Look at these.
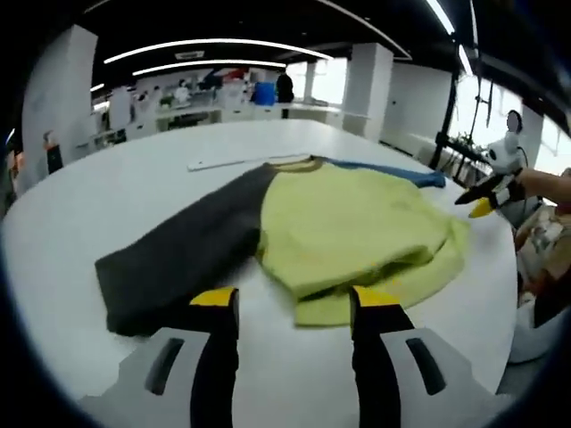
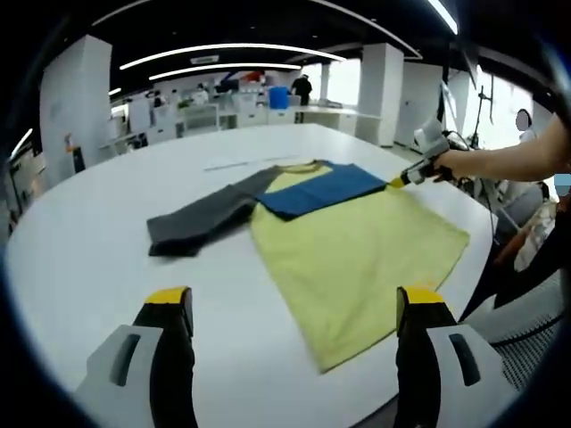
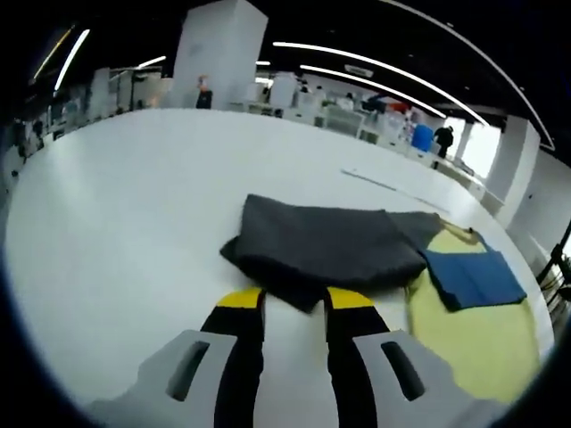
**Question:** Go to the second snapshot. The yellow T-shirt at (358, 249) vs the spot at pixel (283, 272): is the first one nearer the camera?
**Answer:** no

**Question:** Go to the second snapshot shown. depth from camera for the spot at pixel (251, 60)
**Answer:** 4.91 m

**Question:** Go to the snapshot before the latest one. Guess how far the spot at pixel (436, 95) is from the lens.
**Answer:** 2.86 m

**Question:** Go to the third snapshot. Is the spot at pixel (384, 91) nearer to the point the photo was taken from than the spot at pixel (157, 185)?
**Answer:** no

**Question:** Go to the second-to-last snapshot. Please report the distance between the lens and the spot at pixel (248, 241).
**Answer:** 0.26 m

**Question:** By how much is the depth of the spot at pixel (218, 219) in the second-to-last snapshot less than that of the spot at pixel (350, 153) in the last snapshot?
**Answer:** 0.27 m

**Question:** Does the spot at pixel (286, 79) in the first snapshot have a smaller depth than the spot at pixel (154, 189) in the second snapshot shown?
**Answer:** no

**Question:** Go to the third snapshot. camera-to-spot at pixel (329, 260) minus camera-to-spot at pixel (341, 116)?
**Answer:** -1.80 m

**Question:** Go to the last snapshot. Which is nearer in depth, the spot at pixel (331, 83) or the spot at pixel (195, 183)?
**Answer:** the spot at pixel (195, 183)

